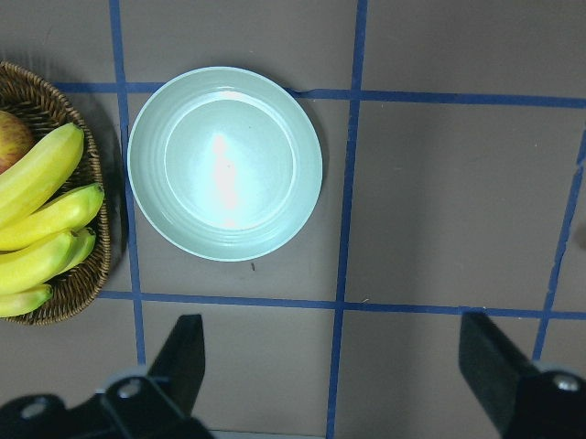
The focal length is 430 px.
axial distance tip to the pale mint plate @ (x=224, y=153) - 301 millimetres
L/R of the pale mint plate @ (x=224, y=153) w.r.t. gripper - Left
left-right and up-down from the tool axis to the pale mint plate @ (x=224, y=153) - Left 97 millimetres; up 45 millimetres
